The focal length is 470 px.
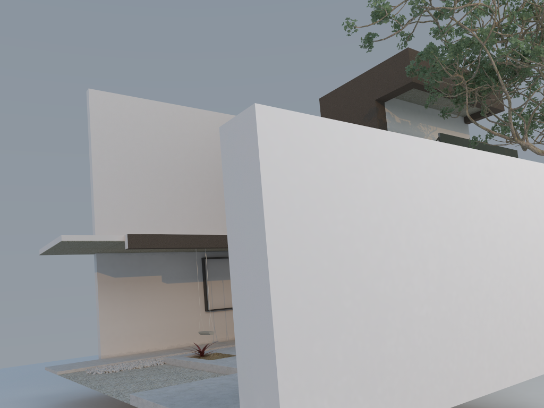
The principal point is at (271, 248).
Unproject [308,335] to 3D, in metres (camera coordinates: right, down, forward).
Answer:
(0.25, 0.59, 3.16)

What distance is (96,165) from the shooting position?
1010 centimetres

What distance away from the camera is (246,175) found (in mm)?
3243

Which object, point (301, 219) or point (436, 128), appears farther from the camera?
point (436, 128)

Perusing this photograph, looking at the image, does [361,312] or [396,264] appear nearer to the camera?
[361,312]

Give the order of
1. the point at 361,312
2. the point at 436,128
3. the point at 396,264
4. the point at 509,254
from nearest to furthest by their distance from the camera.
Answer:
the point at 361,312 → the point at 396,264 → the point at 509,254 → the point at 436,128

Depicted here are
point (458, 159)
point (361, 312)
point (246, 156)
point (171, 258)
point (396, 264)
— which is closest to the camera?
point (246, 156)

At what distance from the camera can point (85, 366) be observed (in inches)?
338

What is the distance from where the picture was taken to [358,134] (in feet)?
12.2

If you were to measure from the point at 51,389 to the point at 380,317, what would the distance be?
31.3 ft

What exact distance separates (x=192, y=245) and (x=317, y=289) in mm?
6048

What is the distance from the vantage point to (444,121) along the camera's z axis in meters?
11.8

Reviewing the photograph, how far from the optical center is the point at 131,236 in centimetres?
833

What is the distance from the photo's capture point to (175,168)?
36.7 feet

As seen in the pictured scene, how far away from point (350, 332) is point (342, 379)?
1.08 feet

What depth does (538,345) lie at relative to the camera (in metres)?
4.98

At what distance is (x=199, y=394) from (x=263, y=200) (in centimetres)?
260

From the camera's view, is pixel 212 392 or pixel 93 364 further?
pixel 93 364

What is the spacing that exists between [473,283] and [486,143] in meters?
5.55

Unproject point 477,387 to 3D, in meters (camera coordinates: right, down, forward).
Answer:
(1.85, 1.25, 4.23)

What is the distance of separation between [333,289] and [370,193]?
0.88m

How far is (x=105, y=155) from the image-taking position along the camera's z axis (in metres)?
10.2

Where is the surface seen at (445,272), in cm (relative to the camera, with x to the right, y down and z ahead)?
(155, 21, 417)
